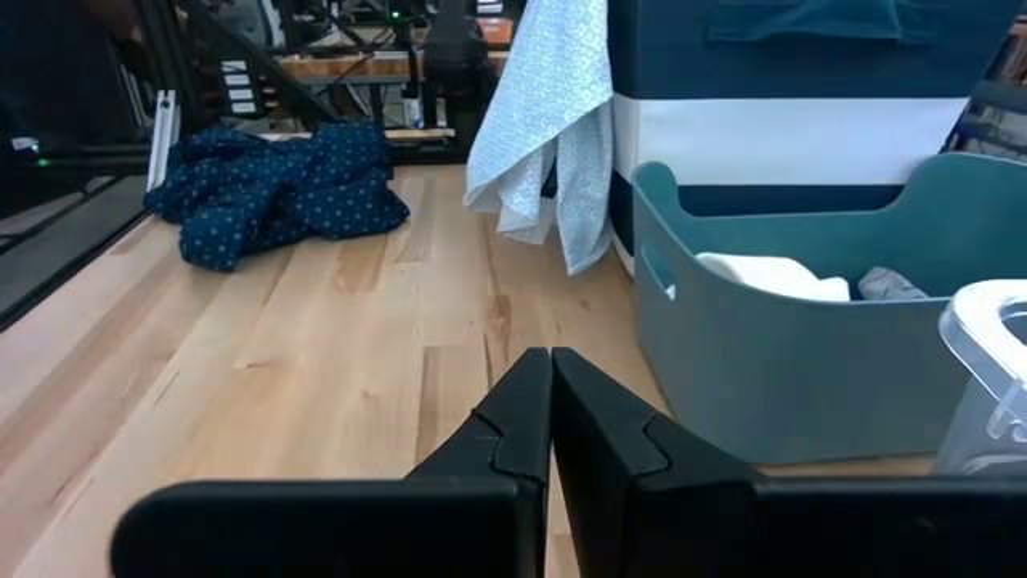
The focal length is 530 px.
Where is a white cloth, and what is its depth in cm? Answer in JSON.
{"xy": [548, 126], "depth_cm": 36.8}
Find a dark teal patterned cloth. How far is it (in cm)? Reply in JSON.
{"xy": [254, 193], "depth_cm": 47.2}
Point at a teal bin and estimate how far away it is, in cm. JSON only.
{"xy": [799, 379], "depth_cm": 23.7}
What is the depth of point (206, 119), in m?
0.67
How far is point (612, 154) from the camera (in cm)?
41.4
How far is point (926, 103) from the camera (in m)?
0.36
